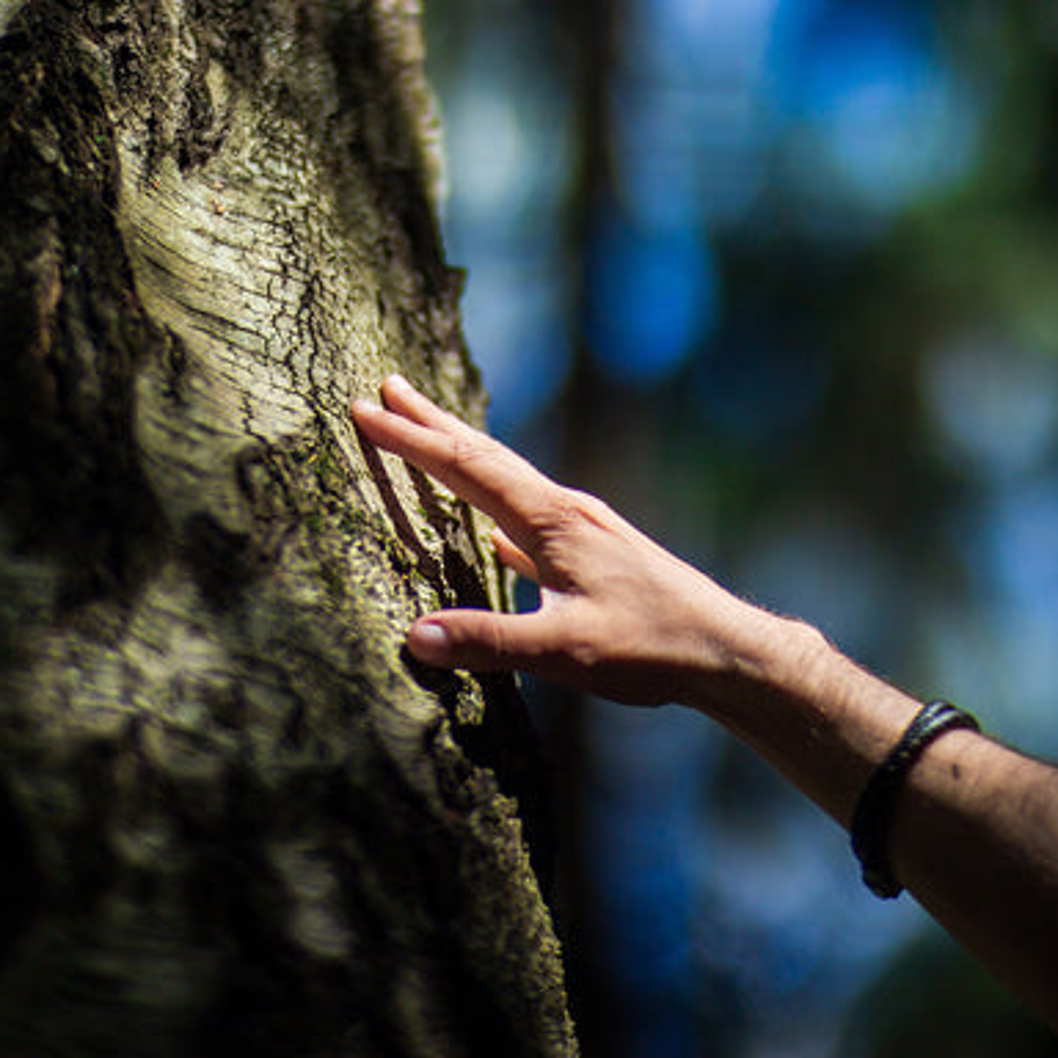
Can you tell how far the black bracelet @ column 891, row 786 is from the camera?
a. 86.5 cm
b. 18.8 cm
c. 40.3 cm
c
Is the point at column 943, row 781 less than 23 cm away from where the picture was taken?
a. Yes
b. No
b
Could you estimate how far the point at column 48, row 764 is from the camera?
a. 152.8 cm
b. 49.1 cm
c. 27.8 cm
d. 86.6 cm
c
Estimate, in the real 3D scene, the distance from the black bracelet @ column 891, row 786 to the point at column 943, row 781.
1.9 cm
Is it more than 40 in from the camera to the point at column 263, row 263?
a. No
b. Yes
a
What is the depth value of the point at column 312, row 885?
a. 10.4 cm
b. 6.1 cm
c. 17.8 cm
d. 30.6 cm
d
